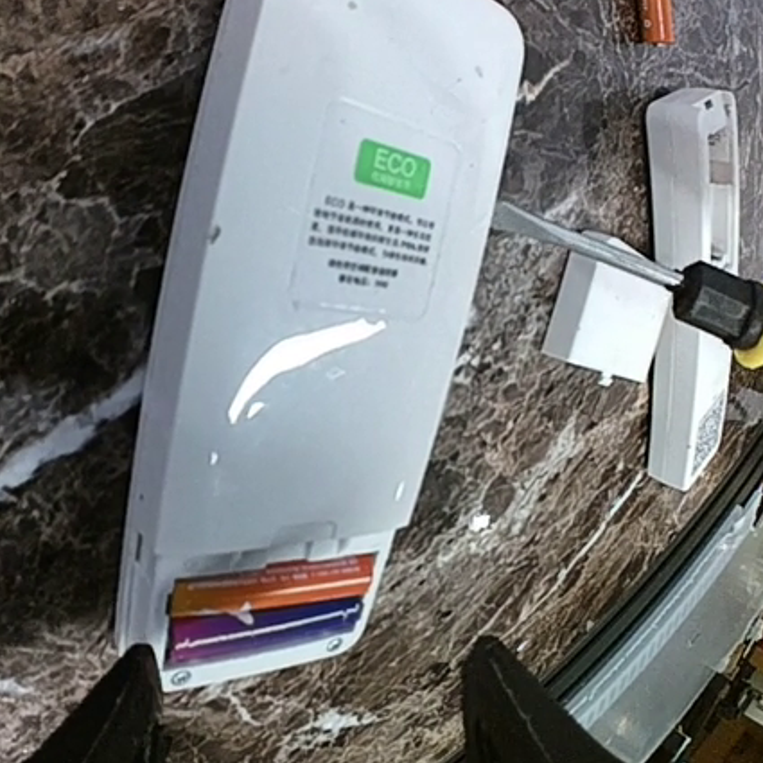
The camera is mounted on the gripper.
1. If the picture were mirrored horizontally, on which side of the orange battery at (293, 584) would the screwdriver at (713, 298) show up, right or left?
left
2. Tallying items from right to left across the image, does the orange battery at (293, 584) get tallied before the screwdriver at (713, 298)?
no
